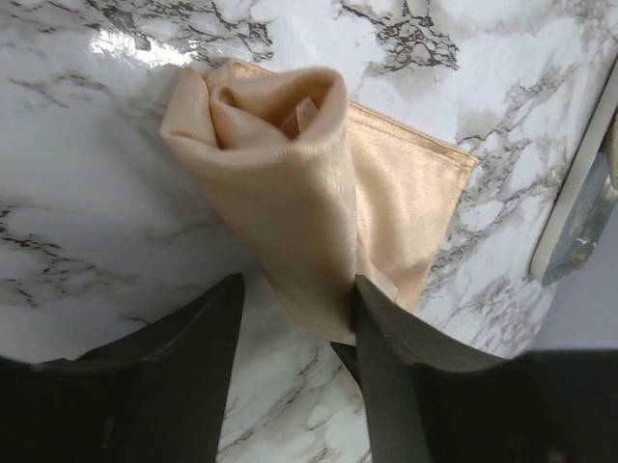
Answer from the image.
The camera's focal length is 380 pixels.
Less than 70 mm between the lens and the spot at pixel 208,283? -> No
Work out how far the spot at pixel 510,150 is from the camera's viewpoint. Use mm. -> 291 mm
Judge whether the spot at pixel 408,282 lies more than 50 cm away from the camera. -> No
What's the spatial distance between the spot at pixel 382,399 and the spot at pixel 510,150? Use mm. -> 269 mm
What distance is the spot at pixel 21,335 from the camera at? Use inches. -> 4.2 in
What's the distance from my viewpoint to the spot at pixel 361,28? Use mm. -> 147 mm
